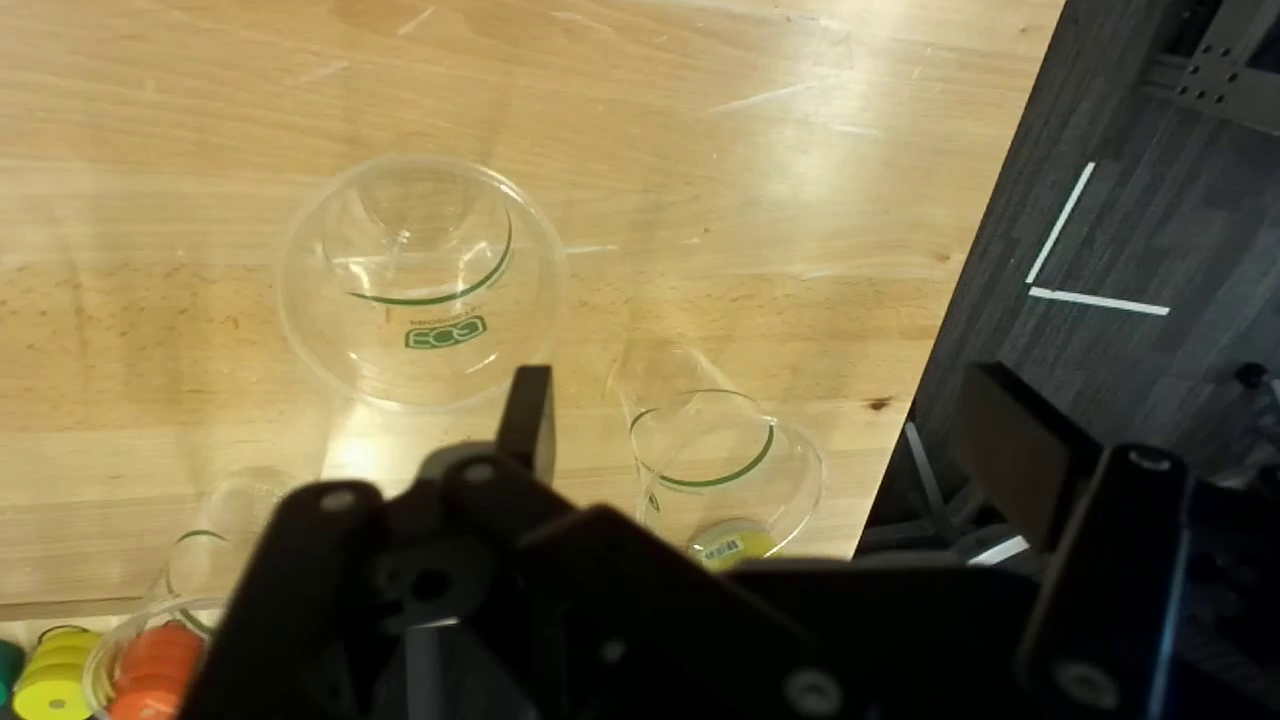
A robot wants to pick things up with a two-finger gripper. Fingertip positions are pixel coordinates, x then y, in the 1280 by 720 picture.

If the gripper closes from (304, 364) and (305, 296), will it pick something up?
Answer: No

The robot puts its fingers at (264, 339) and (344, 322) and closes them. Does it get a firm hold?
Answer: Yes

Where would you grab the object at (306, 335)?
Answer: [[267, 337], [337, 318]]

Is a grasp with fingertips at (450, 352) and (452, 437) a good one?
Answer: Yes

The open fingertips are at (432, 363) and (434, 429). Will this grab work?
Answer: Yes

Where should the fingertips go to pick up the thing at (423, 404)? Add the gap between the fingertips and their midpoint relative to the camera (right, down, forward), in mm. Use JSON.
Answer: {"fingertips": [[444, 369], [445, 422]], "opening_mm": 34, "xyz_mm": [-104, 17, 388]}

